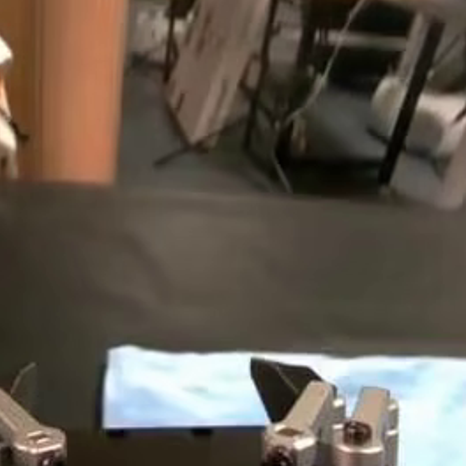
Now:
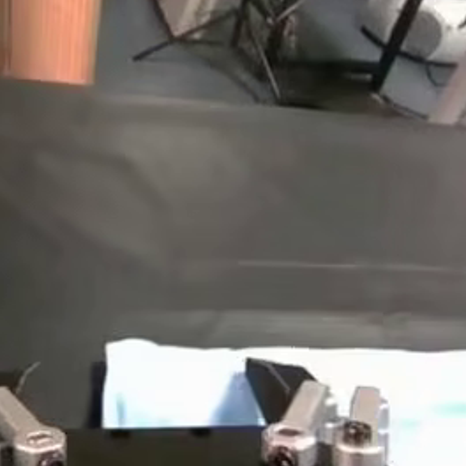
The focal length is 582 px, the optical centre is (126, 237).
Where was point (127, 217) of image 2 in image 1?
[138, 278]
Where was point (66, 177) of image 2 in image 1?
[92, 251]
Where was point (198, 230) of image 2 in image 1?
[192, 286]
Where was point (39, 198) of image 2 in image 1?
[72, 266]
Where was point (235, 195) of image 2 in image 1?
[222, 261]
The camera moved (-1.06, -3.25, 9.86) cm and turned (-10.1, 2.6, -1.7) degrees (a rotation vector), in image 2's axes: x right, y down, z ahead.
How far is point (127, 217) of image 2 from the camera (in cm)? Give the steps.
Same point in image 1: (138, 278)
Lens distortion: small
With the camera's turn undone = (138, 278) rotated by (10.1, -2.6, 1.7) degrees = (112, 175)
Disparity in y = 175 - 217 = -42 px
Pixels from centre = 175 - 237 = -62 px
Depth = (focal length * move down - pixels from centre * move ahead) / disparity = (582 * (-3.25) - (-62) * 9.86) / (-42) = (-1891.5 - (-611.32)) / (-42) = -1280.18 / (-42) = 30.5 cm
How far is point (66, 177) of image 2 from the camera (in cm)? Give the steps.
Same point in image 1: (92, 251)
Lens distortion: small
With the camera's turn undone = (92, 251) rotated by (10.1, -2.6, 1.7) degrees = (66, 146)
Disparity in y = 146 - 177 = -31 px
Pixels from centre = 146 - 237 = -91 px
Depth = (focal length * move down - pixels from centre * move ahead) / disparity = (582 * (-3.25) - (-91) * 9.86) / (-31) = (-1891.5 - (-897.26)) / (-31) = -994.24 / (-31) = 32.1 cm
